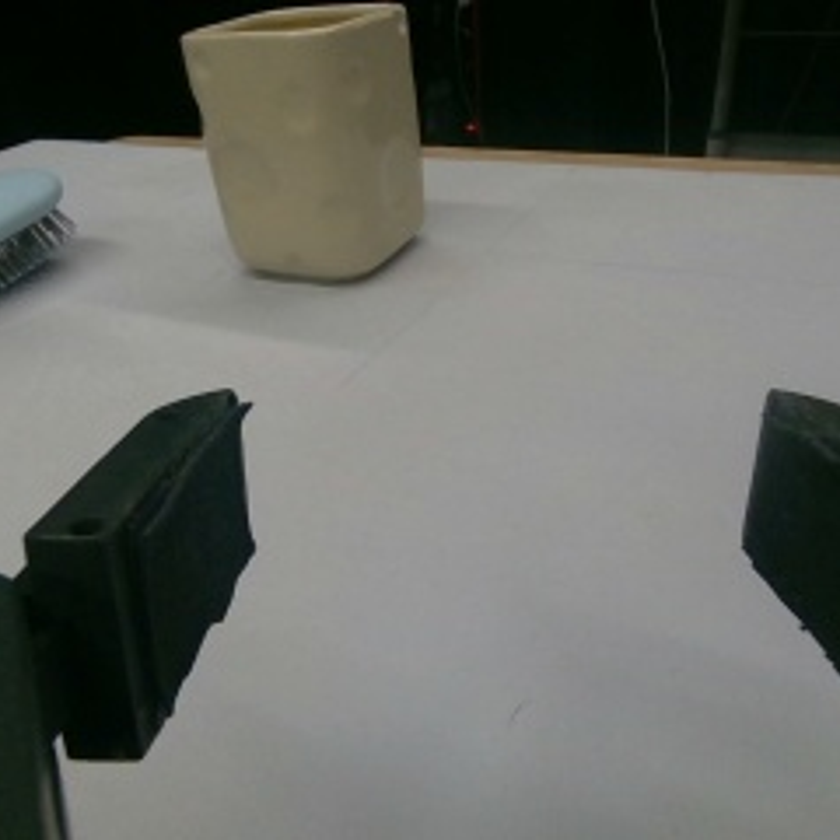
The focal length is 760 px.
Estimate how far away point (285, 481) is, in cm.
23.3
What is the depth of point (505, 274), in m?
0.35
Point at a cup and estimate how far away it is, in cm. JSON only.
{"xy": [299, 71], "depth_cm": 29.7}
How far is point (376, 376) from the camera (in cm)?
28.2
